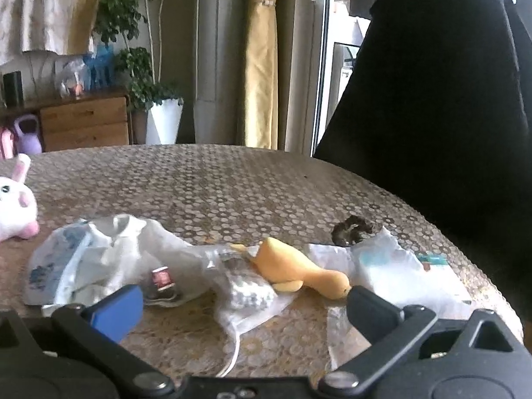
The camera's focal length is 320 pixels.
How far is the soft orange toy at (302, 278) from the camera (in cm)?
31.7
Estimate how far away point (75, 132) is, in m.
1.582
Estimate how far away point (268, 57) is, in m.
1.552
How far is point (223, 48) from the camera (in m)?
1.613
